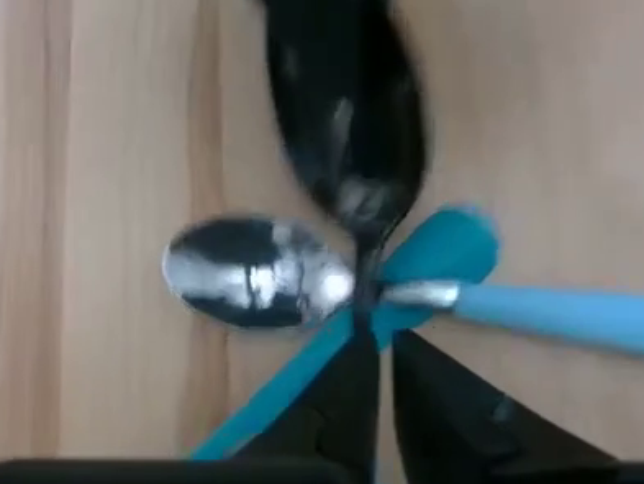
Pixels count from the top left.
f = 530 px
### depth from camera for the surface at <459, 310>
It's roughly 12.2 centimetres from the lens.

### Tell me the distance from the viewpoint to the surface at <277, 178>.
About 14.1 centimetres.

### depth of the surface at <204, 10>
The surface at <204, 10> sits about 15.7 centimetres away.

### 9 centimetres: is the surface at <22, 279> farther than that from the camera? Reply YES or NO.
YES

